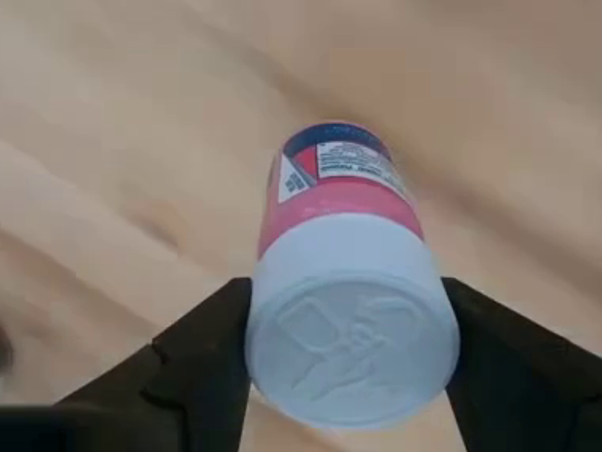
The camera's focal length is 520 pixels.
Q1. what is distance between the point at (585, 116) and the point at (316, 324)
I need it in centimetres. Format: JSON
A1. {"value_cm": 14.5}

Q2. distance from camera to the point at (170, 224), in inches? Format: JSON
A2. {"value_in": 8.8}

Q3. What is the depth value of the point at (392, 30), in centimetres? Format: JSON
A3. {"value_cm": 17.9}

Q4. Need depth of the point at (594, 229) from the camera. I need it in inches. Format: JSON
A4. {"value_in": 7.6}

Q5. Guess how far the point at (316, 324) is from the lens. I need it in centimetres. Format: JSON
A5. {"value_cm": 8.6}

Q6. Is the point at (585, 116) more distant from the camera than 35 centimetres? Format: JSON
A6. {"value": false}

